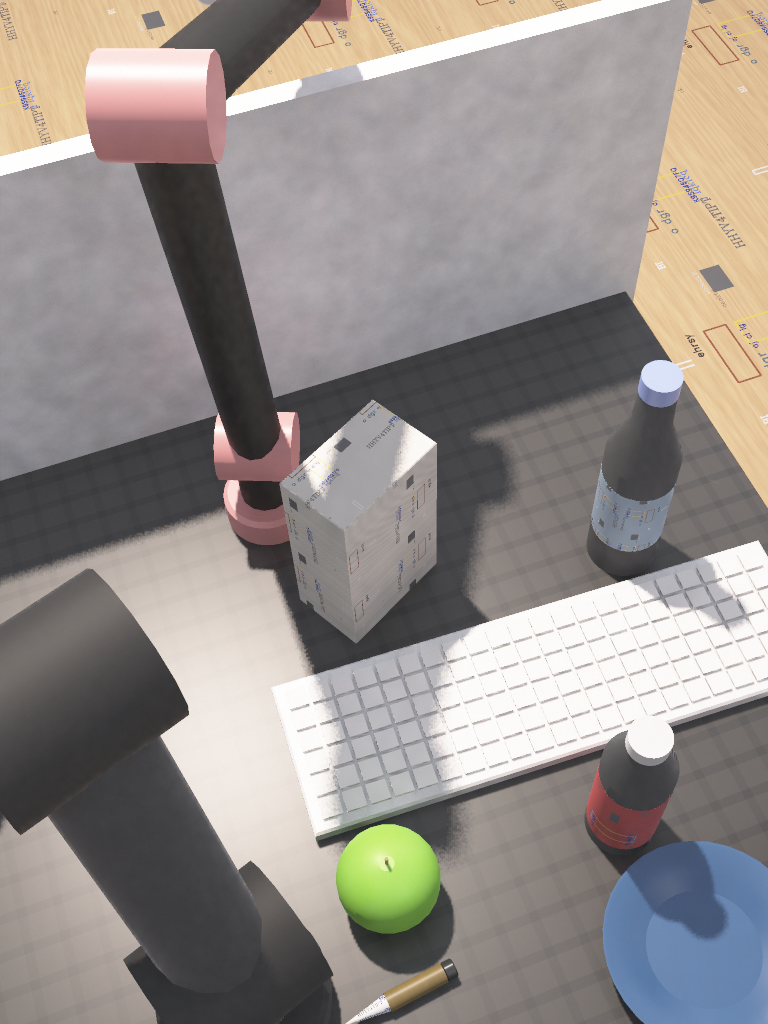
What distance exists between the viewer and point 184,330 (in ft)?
3.50

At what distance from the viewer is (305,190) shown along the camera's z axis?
0.99 metres

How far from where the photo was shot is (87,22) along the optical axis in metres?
2.80

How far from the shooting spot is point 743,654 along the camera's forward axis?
39.30 inches

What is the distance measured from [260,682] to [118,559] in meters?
0.18

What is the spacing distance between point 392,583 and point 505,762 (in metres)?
0.17

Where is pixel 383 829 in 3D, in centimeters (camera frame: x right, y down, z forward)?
(0.0, 22.7, 88.4)

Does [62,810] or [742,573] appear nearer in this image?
[62,810]

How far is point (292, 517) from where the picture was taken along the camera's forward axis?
94.0cm

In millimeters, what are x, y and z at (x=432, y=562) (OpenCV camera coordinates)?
(42, 43, 1064)

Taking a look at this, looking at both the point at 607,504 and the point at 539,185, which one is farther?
the point at 539,185

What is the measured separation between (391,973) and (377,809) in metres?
0.12

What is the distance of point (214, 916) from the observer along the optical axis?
2.342ft

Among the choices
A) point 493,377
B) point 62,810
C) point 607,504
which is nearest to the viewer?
point 62,810

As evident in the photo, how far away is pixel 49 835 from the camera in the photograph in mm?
951

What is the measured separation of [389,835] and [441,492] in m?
0.35

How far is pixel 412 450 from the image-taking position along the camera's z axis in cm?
92.3
